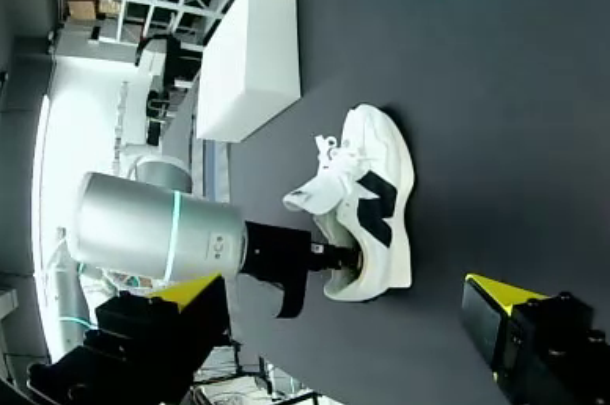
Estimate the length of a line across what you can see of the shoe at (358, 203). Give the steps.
Real size ~ 24.2 cm
Endpoints: (328, 139), (398, 288)
Size in the image = sqrt((398 - 328)**2 + (288 - 139)**2) = 165 px
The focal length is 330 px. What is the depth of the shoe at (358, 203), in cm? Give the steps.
Depth = focal length * real size / size in the image = 330 * 24.2 / 165 = 48.4 cm
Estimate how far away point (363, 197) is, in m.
0.44
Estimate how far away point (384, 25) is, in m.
0.54
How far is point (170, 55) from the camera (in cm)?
319.6
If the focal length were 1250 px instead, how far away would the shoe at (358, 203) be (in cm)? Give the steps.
Depth = focal length * real size / size in the image = 1250 * 24.2 / 165 = 183.3 cm
